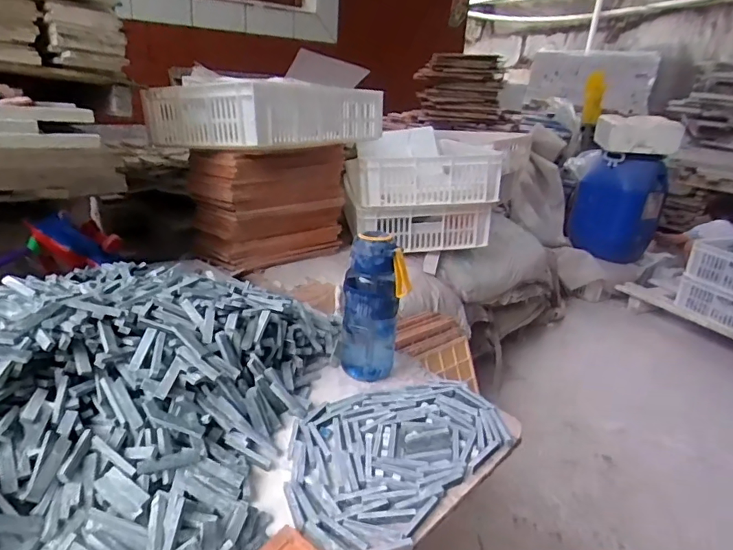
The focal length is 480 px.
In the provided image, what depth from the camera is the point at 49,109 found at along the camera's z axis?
0.756 metres

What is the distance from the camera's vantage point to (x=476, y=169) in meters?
1.340

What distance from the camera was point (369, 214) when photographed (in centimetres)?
132.1

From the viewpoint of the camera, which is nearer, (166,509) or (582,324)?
(166,509)

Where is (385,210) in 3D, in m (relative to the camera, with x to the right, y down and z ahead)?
(0.051, -0.177, 1.321)

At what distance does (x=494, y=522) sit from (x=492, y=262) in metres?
0.760

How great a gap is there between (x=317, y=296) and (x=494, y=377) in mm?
695

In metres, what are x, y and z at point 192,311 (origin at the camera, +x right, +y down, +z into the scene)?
(-0.237, 0.049, 0.659)

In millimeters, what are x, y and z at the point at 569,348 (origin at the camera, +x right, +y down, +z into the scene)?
(746, 272, 1781)

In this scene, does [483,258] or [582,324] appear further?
[582,324]

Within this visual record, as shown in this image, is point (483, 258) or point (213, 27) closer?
point (483, 258)

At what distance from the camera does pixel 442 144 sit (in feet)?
6.015

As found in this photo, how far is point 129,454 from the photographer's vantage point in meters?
0.519

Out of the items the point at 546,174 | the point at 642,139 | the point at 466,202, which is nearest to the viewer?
the point at 466,202

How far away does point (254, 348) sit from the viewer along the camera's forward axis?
25.62 inches

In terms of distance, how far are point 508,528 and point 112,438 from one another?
0.823 metres

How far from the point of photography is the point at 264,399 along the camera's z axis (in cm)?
62.1

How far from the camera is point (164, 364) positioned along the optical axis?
59.6cm

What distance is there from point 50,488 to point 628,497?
3.771ft

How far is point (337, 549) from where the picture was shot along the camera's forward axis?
1.531ft

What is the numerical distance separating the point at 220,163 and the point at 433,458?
2.683 feet

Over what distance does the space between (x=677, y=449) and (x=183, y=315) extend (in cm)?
126.3

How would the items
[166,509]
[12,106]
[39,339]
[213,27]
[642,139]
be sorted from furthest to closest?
1. [213,27]
2. [642,139]
3. [12,106]
4. [39,339]
5. [166,509]
